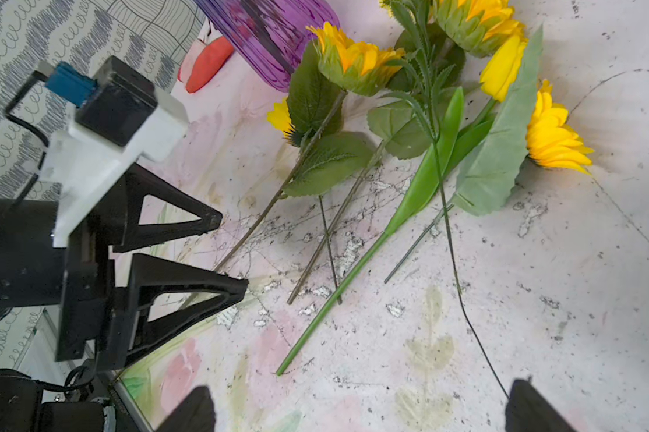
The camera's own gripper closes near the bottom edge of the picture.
Align with the purple vase near [261, 4]: left or right?
A: right
B: left
-> B
Tell me whether the jaws would still fall short of the purple vase near [261, 4] once pushed 0.78 m along their axis.
A: Yes
B: No
-> B
How big a vertical shift, in the gripper's own frame, aims the gripper at the purple vase near [261, 4]?
A: 0.064 m up
B: 0.064 m down
-> A
